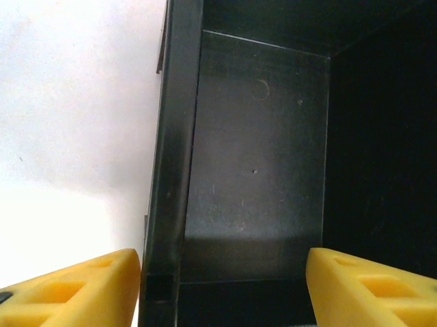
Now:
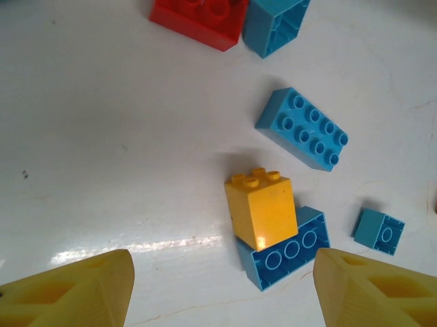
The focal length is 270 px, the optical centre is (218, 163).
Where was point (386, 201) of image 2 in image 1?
out of view
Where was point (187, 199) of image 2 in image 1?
out of view
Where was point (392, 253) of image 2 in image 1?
out of view
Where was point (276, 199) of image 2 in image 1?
out of view
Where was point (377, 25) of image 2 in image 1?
out of view
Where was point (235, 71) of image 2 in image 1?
out of view
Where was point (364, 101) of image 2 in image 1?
out of view
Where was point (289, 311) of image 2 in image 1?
out of view
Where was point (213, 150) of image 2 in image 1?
out of view
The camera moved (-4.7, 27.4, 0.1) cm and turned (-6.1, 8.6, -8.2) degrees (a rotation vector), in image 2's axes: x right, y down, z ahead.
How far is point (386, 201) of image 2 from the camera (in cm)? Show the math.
Match in image 1: out of view, so can't triangulate
Estimated depth ≈ 25.5 cm
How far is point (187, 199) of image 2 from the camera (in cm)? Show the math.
Match in image 1: out of view, so can't triangulate
Estimated depth ≈ 17.3 cm
